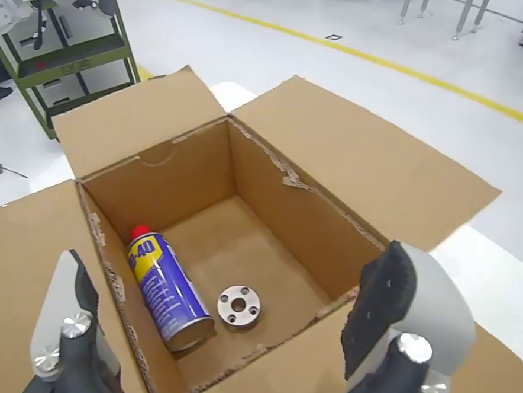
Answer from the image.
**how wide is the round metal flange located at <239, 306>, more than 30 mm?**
yep

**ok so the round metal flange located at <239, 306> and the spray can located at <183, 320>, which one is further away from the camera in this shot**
The round metal flange is farther.

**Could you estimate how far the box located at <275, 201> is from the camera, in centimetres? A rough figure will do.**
Roughly 40 cm from the viewpoint.

